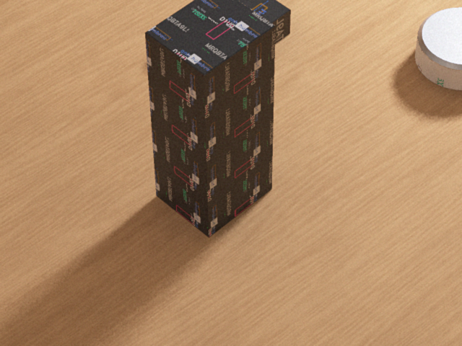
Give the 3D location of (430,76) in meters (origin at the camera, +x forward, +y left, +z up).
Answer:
(1.399, -0.188, 0.091)

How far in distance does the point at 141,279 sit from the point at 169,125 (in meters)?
0.14

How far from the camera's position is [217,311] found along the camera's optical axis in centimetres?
123.6

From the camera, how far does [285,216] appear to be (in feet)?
4.27

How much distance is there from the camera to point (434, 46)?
1390 millimetres

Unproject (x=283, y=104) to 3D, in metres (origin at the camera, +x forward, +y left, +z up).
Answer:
(1.390, -0.049, 0.064)

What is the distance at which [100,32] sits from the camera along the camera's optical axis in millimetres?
1456

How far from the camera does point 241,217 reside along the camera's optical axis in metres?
1.30

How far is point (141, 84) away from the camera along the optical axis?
140.9 cm

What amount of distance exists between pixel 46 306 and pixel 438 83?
0.43 metres

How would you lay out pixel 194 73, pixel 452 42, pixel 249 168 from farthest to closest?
pixel 452 42
pixel 249 168
pixel 194 73

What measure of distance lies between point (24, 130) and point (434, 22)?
1.307ft

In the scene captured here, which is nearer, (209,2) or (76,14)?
(209,2)

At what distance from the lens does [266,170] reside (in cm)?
129.5

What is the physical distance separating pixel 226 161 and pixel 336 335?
170mm

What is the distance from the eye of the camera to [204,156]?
3.964 ft

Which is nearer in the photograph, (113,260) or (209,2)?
(209,2)
